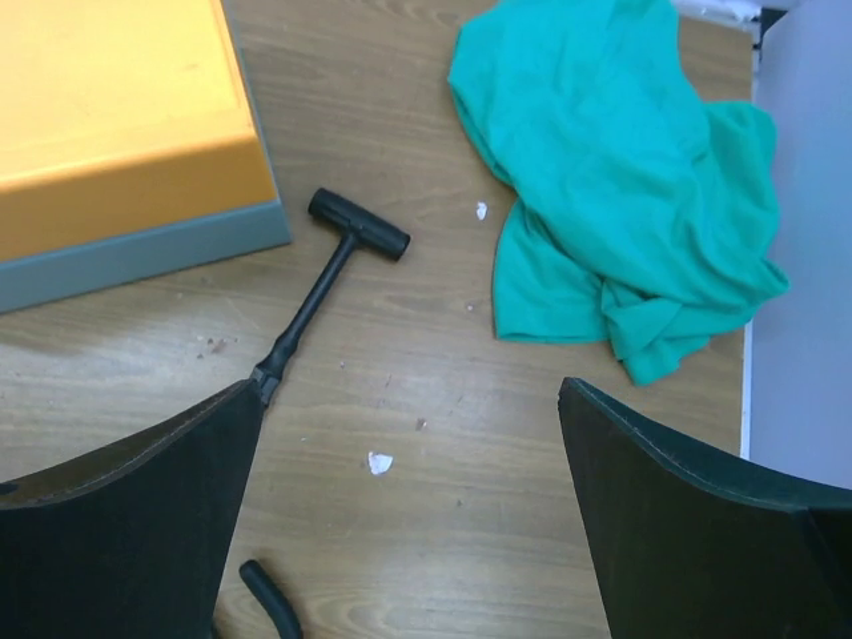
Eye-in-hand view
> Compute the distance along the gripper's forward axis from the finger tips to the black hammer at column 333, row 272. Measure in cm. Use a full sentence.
Ignoring sideways offset, the black hammer at column 333, row 272 is ahead of the fingertips along the gripper's pointing direction by 17.8 cm.
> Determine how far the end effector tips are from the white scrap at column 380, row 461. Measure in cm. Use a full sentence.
The separation between the fingertips and the white scrap at column 380, row 461 measures 22.0 cm.
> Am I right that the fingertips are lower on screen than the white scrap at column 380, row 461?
No.
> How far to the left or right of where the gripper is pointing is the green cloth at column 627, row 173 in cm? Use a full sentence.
To be in line with the green cloth at column 627, row 173, the fingertips should slide 14.0 cm to the right.
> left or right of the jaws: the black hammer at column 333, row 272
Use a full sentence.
For alignment with the black hammer at column 333, row 272, the direction of travel is left.
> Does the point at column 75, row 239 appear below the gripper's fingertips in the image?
No.
